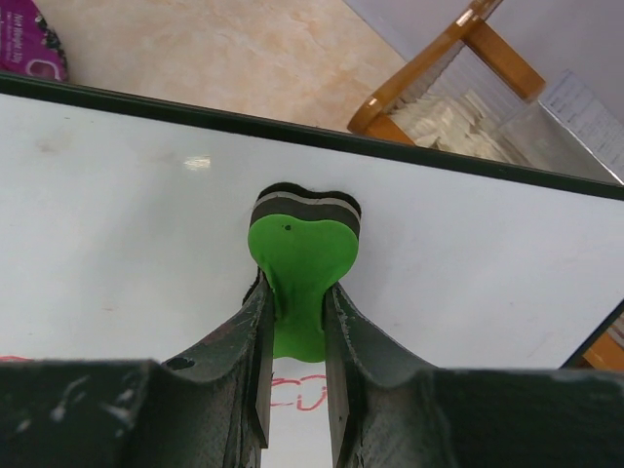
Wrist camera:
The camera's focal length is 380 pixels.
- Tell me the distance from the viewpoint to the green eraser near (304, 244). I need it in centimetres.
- The camera sees the green eraser near (304, 244) at a depth of 12.4 centimetres.
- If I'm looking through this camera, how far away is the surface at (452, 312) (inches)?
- In this image, the depth of the surface at (452, 312) is roughly 7.0 inches.
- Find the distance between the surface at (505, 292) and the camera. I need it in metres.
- Looking through the camera, the surface at (505, 292) is about 0.173 metres away.
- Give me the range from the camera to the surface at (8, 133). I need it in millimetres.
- In this image, the depth of the surface at (8, 133) is roughly 116 millimetres.
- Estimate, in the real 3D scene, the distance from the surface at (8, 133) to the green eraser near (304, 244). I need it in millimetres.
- Straight-line distance, the surface at (8, 133) to the green eraser near (304, 244): 97 millimetres.
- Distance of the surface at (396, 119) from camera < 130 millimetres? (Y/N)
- N
